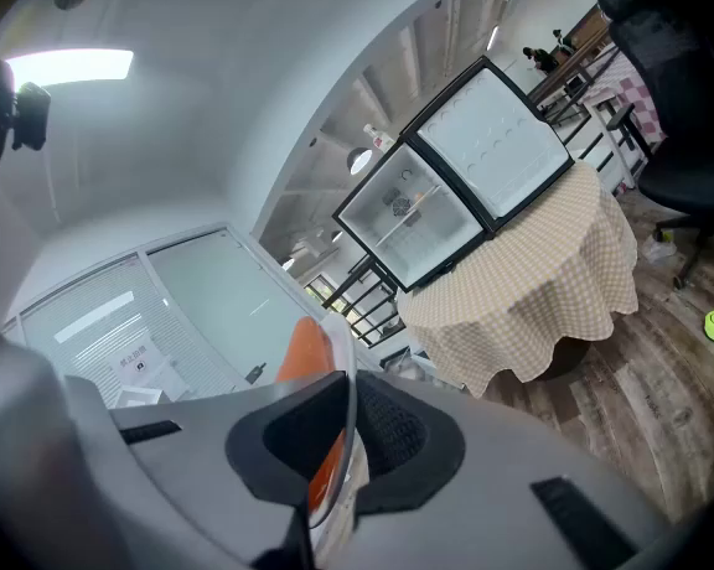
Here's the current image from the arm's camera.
how far the spot at pixel <315, 212> from the spot at pixel <500, 347>
(in m) Digits only. Answer: 4.83
which is nearer, the spot at pixel <324, 196> or the spot at pixel <205, 187> Answer: spot at pixel <205, 187>
The spot at pixel <315, 212> is how far from the camera? (in m) Digits only. Answer: 4.54
